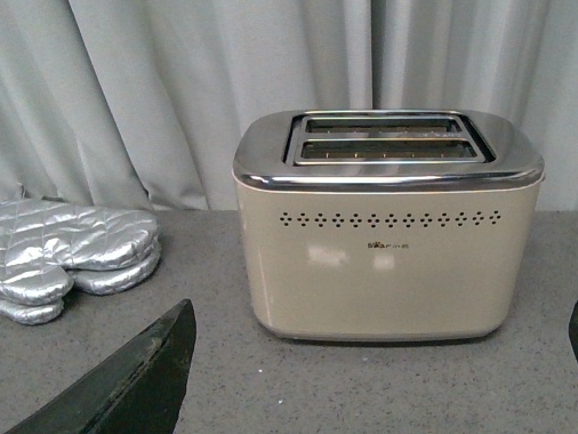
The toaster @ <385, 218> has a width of 0.230 m.
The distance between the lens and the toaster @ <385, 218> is 0.342 m.
